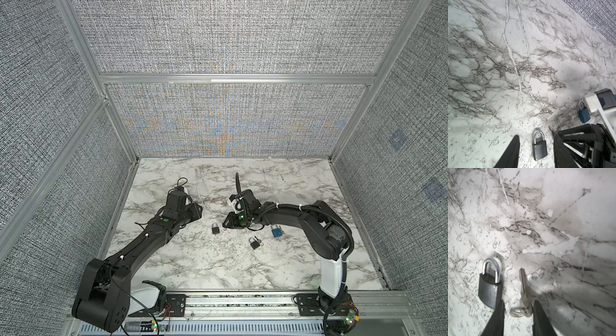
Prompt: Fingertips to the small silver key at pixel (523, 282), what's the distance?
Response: 2.0 centimeters

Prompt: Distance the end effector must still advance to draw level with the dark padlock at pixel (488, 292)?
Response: 2.5 centimeters

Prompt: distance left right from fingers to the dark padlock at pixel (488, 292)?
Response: left 3.3 centimeters

